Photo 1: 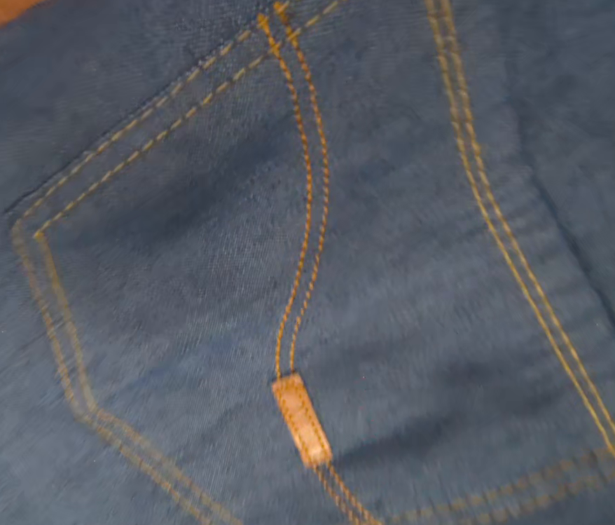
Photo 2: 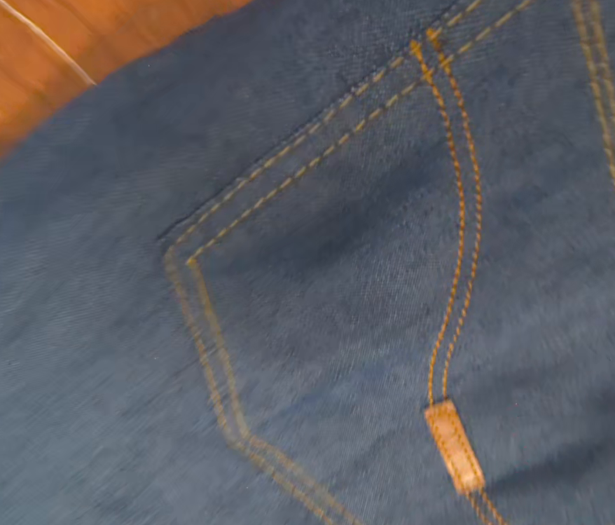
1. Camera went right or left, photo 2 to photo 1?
right
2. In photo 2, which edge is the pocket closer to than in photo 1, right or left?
right
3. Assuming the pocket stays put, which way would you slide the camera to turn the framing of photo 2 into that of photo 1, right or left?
right
